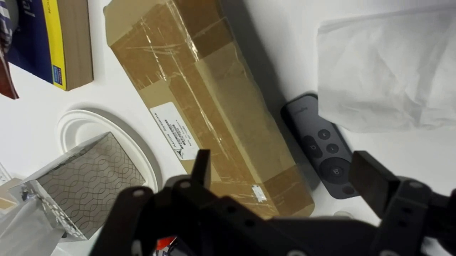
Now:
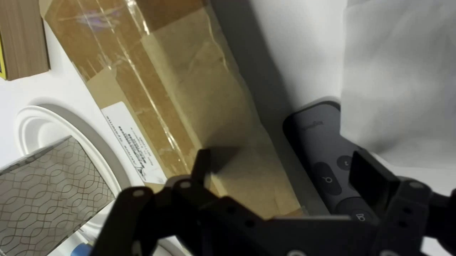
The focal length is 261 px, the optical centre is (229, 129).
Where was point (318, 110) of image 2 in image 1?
[304, 100]
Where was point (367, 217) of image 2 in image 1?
[340, 171]
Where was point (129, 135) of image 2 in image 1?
[173, 125]
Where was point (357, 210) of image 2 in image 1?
[334, 167]
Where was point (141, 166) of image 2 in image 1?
[181, 148]
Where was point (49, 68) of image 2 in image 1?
[93, 80]
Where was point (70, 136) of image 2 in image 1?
[109, 133]
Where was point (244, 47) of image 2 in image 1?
[252, 60]
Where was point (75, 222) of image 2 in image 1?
hidden
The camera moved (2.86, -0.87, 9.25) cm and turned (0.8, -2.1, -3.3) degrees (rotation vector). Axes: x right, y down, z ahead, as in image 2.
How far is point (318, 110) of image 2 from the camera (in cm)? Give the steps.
Match in image 1: (304, 100)
Lens distortion: small
With the camera's turn undone = (304, 100) rotated by (-0.8, 2.1, 3.3) degrees = (316, 108)
Shift in x = 316 - 318 = -2 px, too small to triangulate
Depth by eye ~ 18.7 cm
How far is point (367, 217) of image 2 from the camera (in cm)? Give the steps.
Match in image 1: (340, 171)
Lens distortion: small
With the camera's turn undone = (340, 171) rotated by (-0.8, 2.1, 3.3) degrees = (349, 182)
Shift in y = 182 - 217 = -35 px
Pixels from centre = 182 - 129 = 53 px
Depth = (focal length * move down - pixels from centre * move ahead) / shift = (261 * (-0.87) - 53 * 9.25) / (-35) = (-227.07 - 490.25) / (-35) = -717.32 / (-35) = 20.5 cm
